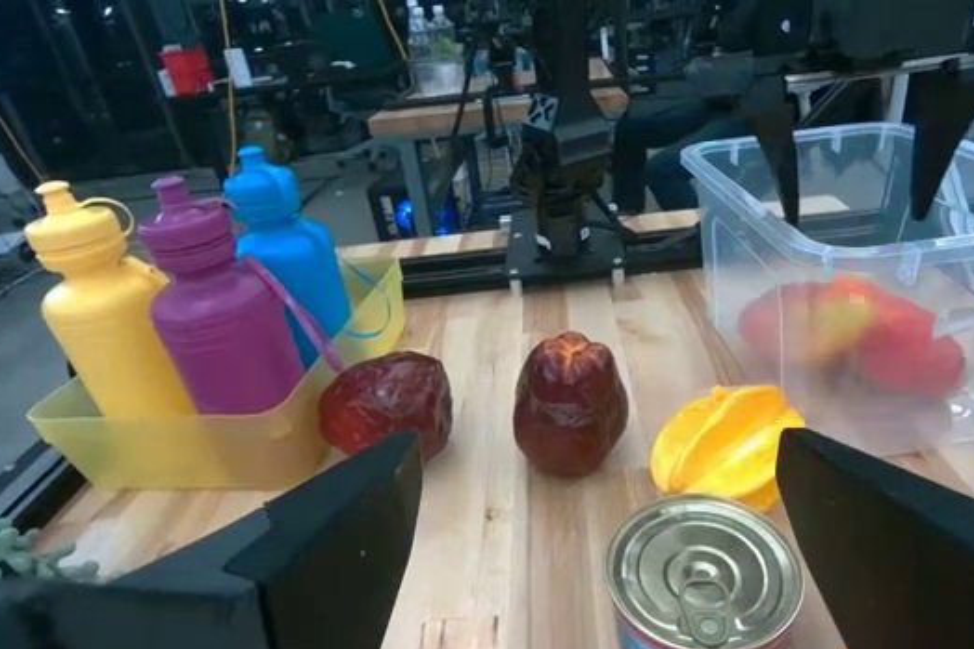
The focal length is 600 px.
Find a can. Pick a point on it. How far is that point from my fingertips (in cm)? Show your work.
Where the fingertips would meet: at (612, 445), depth ≈ 11.0 cm
Can: at (703, 564), depth ≈ 26.7 cm
Forward = object depth − fingertip depth = 26.7 − 11.0 = 15.7 cm
Right of the fingertips ≈ 5.5 cm
Down from the fingertips ≈ 8.1 cm
Distance = √(forward² + right² + down²) = √(15.7² + 5.5² + 8.1²) = 18.5 cm
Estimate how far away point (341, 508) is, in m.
0.07
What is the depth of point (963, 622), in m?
0.07
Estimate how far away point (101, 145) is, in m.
4.47
